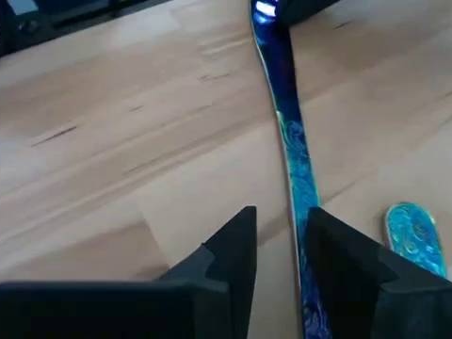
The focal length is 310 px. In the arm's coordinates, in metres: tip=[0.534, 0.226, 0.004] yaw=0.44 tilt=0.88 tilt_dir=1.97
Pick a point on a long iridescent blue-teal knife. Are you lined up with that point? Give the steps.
Long iridescent blue-teal knife: pixel (270, 32)
Going straight down, the gripper lands at: (283, 225)
Offset right in the picture ≈ -0.002 m
Offset up in the picture ≈ 0.105 m
Picture right, in the arm's axes = (cos(yaw), sin(yaw)) = (cos(0.44), sin(0.44)) = (0.905, 0.426)
Picture up, in the arm's axes = (-sin(yaw), cos(yaw)) = (-0.426, 0.905)
Move = offset right × picture right + offset up × picture up = -0.002 × (0.905, 0.426) + 0.105 × (-0.426, 0.905) = (-0.047, 0.094) m
Target = tip + move = (0.534, 0.226) + (-0.047, 0.094) = (0.487, 0.320) m
Distance to move = √((-0.047)² + 0.094²) = 0.105 m
Lined up (within 0.02 m)? 0.105 ≥ 0.02, so no
